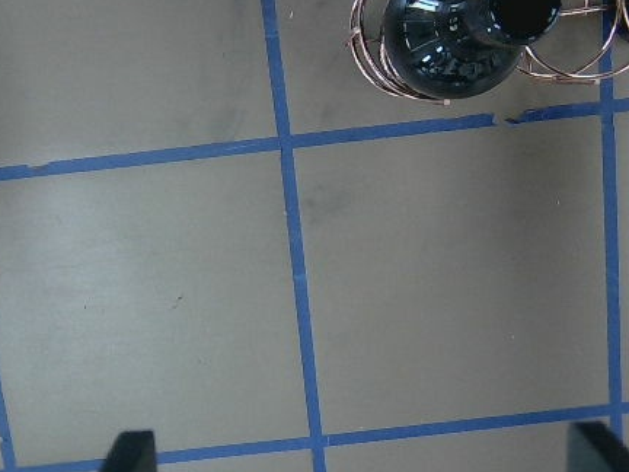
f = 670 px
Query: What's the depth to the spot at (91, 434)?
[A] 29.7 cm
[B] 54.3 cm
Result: B
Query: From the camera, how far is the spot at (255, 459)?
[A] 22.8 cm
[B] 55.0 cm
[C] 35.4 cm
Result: B
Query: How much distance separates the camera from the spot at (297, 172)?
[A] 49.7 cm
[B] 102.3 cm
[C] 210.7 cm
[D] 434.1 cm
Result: A
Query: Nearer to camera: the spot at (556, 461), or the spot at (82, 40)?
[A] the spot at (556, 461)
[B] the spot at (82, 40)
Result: B
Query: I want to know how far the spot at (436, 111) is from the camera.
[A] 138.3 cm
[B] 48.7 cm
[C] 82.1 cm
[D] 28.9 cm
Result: B
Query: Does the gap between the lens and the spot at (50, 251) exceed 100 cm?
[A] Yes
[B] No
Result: B
